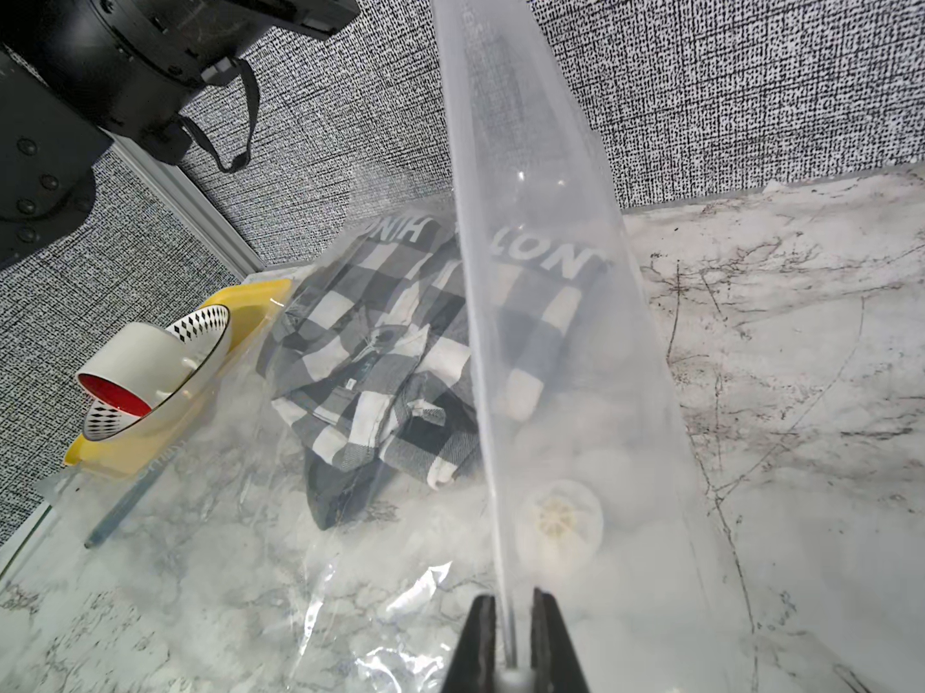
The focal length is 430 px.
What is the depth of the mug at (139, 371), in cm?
46.2
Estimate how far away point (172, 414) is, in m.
0.487
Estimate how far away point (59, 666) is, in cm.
36.0
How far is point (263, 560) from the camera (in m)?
0.341
